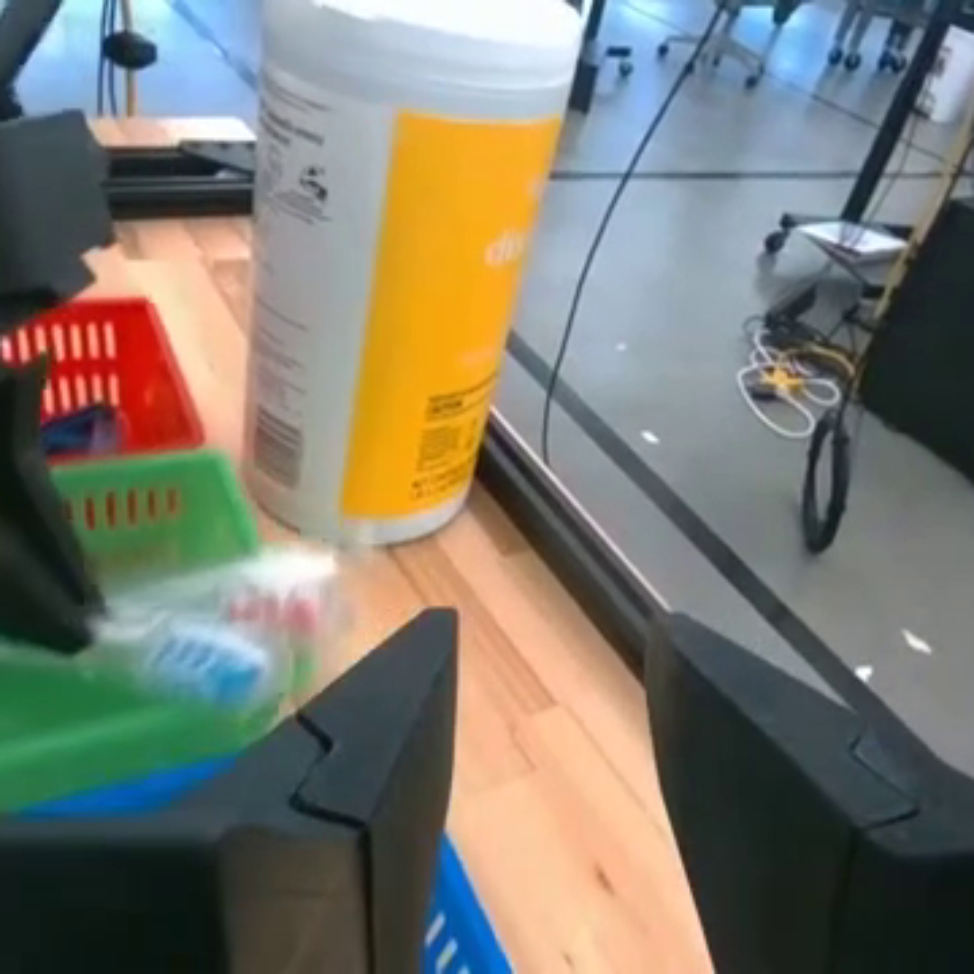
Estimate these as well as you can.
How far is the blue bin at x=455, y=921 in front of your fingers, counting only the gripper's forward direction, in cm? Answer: 7.0 centimetres
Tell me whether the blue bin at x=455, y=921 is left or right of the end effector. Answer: Left
